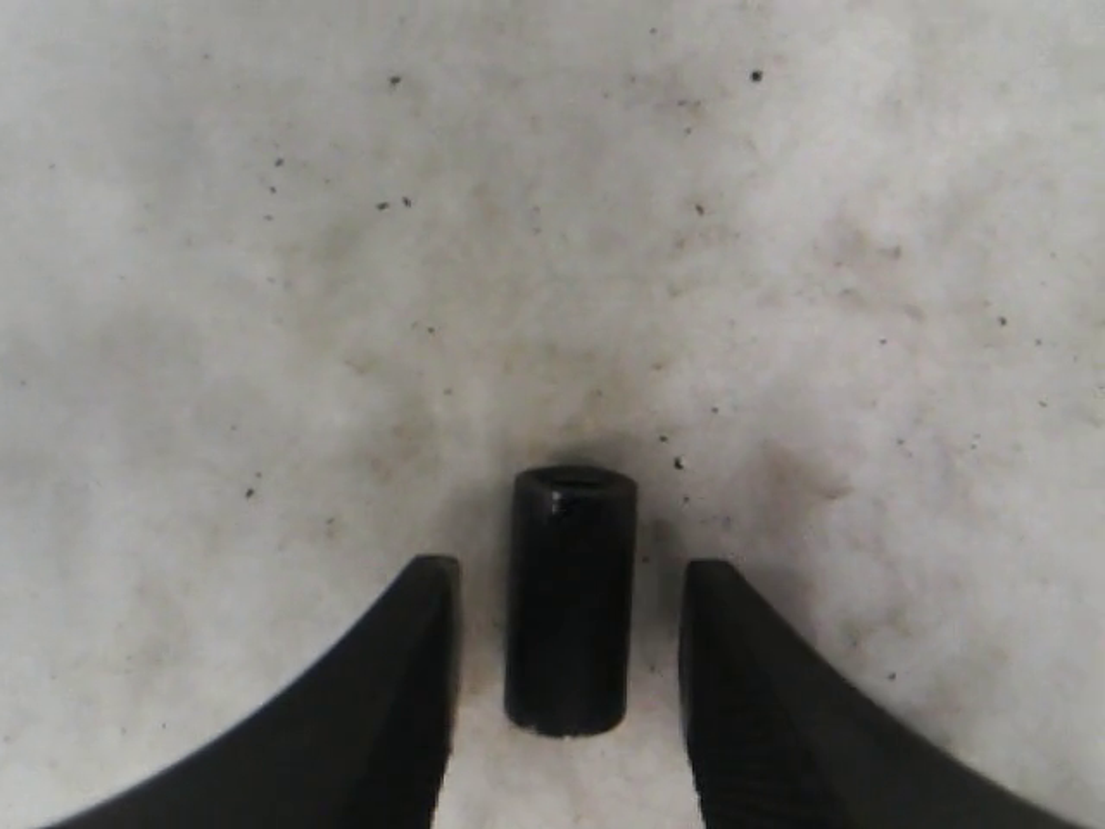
Find the distance between the black sleeve and the camera.
a: 261 mm
b: 55 mm
c: 120 mm
c

I'm curious how wide the black sleeve is. No need to be exact.
18 mm

What is the longest measurement of the black sleeve?
a: 72 mm
b: 20 mm
c: 38 mm
c

